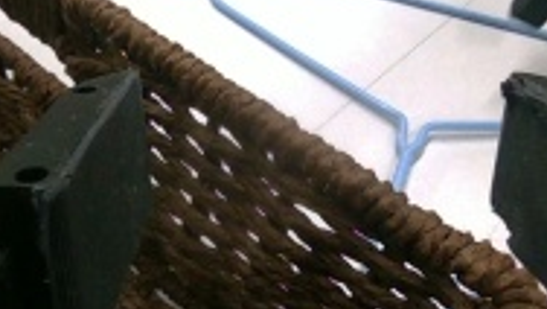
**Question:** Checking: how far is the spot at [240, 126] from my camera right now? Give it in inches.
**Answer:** Roughly 6.0in from the viewpoint.

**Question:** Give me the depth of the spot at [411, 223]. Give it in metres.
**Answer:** It's 0.130m away.

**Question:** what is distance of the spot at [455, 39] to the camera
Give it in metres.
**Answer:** The depth is 0.353m.

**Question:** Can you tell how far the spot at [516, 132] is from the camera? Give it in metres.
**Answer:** 0.106m, roughly.

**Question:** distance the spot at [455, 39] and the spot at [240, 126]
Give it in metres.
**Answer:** I'd say 0.235m.

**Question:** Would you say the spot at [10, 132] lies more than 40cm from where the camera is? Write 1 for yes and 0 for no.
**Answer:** 0

